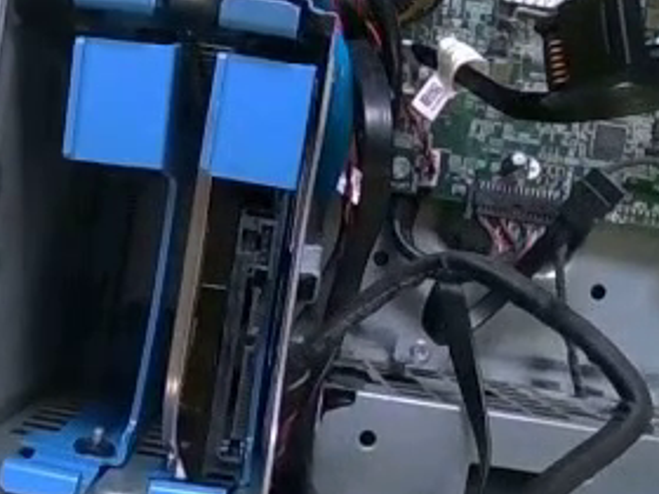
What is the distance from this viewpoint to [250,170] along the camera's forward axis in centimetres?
19.5

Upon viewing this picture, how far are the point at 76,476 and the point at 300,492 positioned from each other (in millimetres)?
78

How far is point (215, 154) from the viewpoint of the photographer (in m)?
0.194

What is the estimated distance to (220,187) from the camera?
20.0cm

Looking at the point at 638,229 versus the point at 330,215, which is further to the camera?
the point at 638,229

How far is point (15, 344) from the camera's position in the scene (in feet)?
0.797

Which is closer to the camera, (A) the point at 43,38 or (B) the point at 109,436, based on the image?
(A) the point at 43,38

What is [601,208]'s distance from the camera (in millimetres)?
316

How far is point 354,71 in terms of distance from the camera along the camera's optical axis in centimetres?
23.9

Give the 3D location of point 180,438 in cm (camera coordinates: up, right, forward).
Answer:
(-4.2, -3.3, 20.0)

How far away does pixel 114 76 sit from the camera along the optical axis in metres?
0.193

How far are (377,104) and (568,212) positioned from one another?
0.112 metres

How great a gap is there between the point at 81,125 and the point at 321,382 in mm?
100

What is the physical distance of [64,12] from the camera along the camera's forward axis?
0.201 meters

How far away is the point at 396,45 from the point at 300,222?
0.271ft

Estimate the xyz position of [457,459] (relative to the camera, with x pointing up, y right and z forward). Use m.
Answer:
(-0.058, 0.035, 0.255)

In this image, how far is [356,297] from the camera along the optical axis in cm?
25.6

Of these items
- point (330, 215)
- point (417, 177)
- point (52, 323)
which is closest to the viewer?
point (330, 215)

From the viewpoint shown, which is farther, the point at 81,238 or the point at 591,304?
the point at 591,304

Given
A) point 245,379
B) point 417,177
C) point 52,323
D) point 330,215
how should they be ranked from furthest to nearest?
point 417,177 > point 52,323 > point 330,215 > point 245,379

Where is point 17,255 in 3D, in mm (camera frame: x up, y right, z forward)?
(-2, -79, 231)

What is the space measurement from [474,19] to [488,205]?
0.066 meters

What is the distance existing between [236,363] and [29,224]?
0.243 feet
